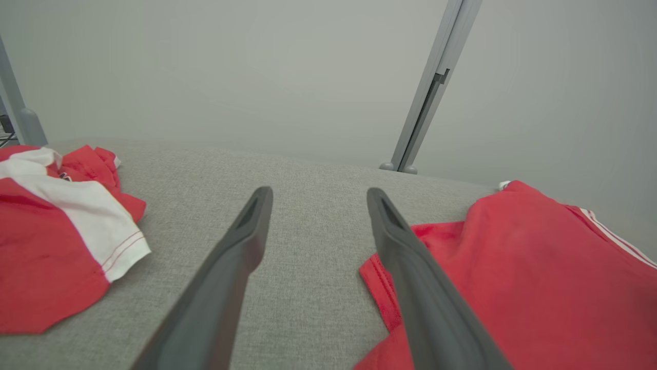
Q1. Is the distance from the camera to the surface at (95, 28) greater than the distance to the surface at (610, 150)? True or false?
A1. False.

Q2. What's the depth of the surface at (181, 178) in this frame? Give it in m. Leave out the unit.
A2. 0.285

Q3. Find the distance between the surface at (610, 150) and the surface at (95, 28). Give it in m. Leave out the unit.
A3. 1.367

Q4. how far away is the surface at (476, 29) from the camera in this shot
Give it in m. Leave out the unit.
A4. 0.545

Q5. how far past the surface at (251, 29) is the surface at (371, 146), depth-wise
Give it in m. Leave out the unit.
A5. 0.150

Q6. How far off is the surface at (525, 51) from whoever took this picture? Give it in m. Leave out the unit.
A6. 0.567

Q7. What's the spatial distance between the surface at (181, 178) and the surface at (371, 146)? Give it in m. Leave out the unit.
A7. 0.502

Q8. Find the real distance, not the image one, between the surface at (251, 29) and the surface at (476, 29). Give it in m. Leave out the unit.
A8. 0.493

